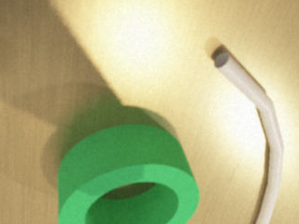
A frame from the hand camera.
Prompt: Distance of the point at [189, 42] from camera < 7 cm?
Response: No.

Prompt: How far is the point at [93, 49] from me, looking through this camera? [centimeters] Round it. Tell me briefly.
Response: The point at [93, 49] appears at a camera distance of 10 cm.

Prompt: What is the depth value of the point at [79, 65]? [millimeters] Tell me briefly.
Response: The distance from the camera to the point at [79, 65] is 102 mm.

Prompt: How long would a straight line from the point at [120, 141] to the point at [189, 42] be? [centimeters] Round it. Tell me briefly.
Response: The point at [189, 42] lies at a distance from the point at [120, 141] of about 4 cm.

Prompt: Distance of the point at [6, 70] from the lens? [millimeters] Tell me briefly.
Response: Relative to the camera, the point at [6, 70] sits at a depth of 99 mm.

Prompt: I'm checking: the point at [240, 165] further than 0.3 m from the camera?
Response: No.

